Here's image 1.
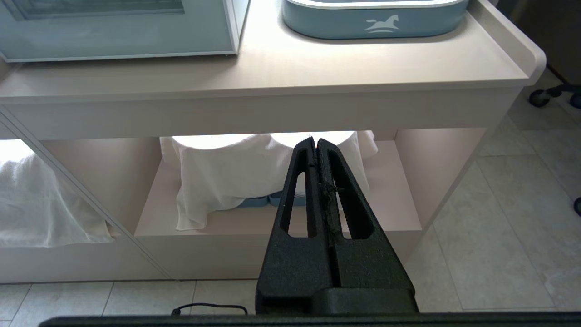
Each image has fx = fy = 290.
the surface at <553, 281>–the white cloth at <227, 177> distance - 1.29 m
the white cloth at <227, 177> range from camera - 0.77 m
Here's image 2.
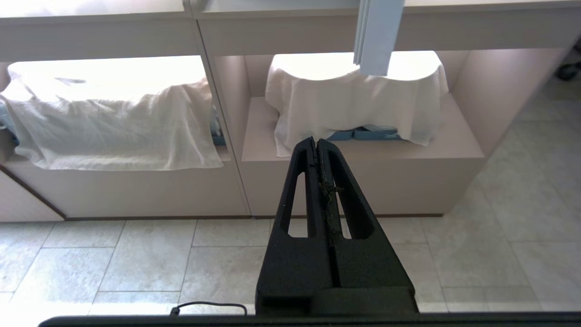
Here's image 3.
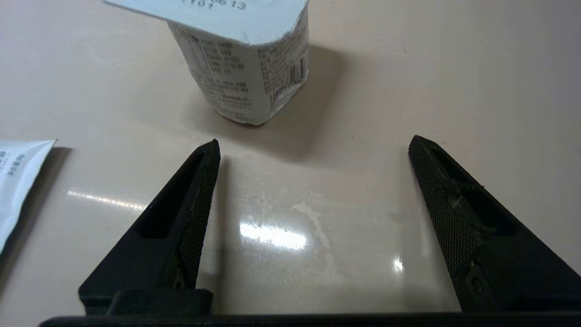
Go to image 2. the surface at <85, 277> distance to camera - 1.18 m
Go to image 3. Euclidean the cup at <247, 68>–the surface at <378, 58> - 0.08 m
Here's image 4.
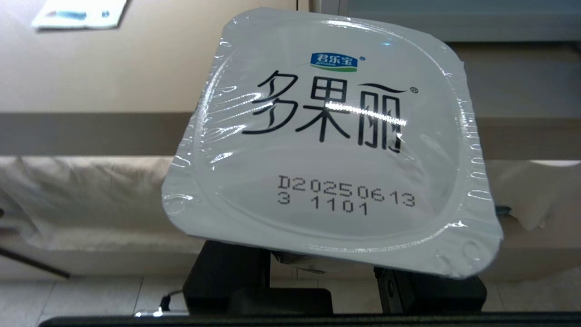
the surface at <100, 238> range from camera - 0.77 m
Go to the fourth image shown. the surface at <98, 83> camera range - 0.37 m
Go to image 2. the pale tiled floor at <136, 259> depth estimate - 1.22 m
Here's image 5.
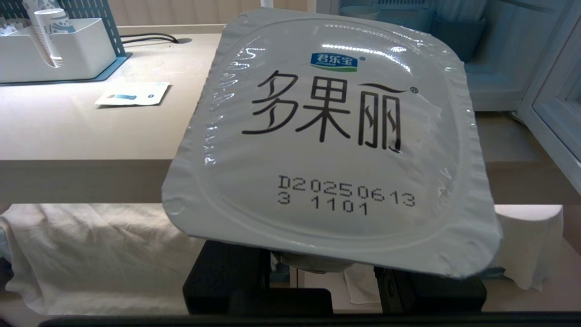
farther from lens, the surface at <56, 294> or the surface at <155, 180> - The surface at <56, 294>
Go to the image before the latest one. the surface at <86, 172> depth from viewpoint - 0.69 m
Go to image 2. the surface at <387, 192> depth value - 1.14 m
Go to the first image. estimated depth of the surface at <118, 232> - 0.84 m
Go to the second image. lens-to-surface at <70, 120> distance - 0.99 m
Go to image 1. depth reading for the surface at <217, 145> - 0.71 m
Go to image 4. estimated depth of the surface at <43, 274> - 1.01 m
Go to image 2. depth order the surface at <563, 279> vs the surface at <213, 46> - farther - The surface at <563, 279>
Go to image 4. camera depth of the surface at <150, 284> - 1.09 m
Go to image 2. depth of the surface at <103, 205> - 1.23 m
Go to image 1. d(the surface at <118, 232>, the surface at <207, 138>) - 0.41 m
